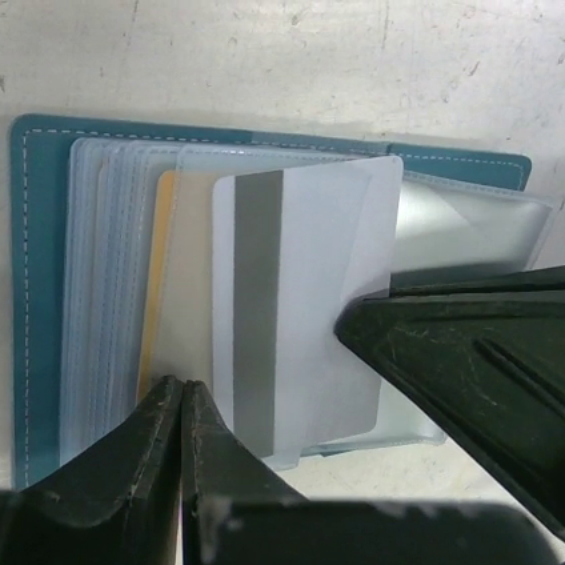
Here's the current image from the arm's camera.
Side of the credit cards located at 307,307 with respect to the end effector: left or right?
The answer is right.
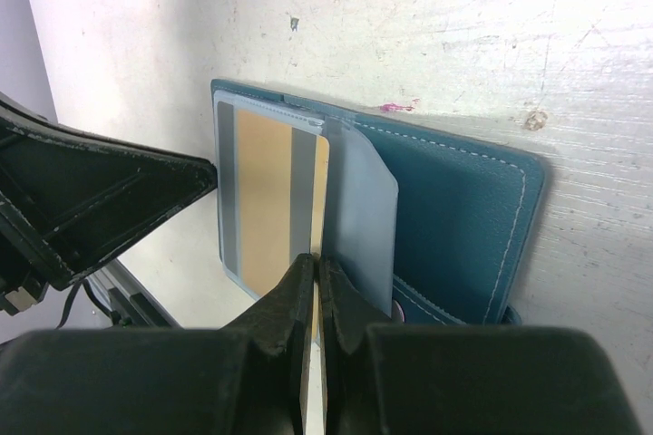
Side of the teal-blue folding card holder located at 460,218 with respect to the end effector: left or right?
The answer is right.
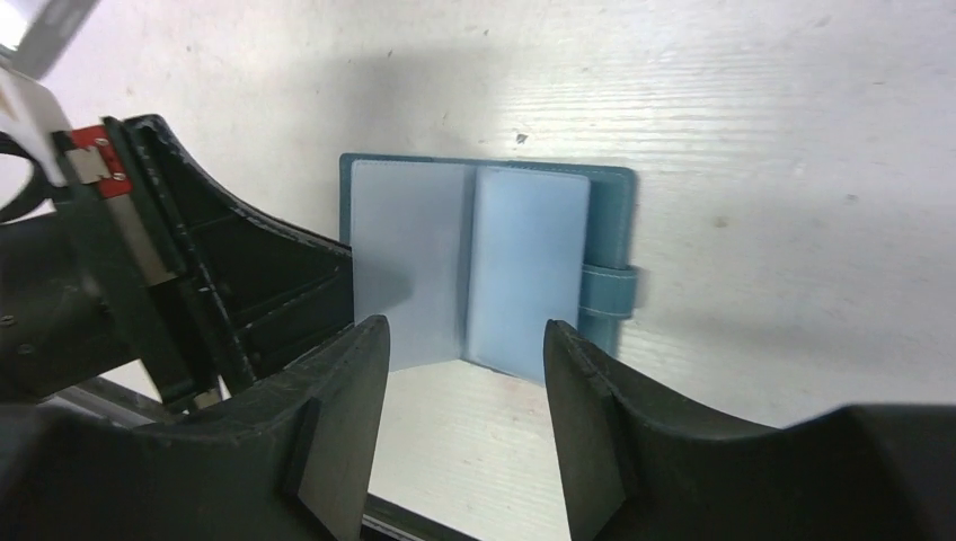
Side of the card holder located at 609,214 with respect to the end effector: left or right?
The answer is right.
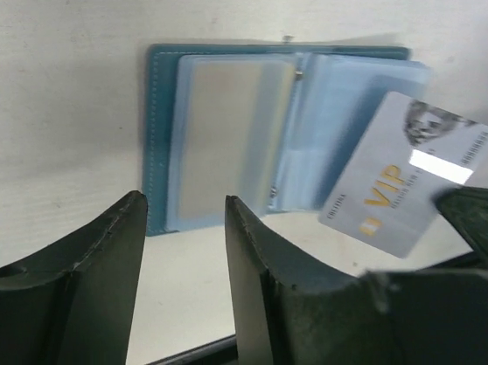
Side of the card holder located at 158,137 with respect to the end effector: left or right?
The answer is left.
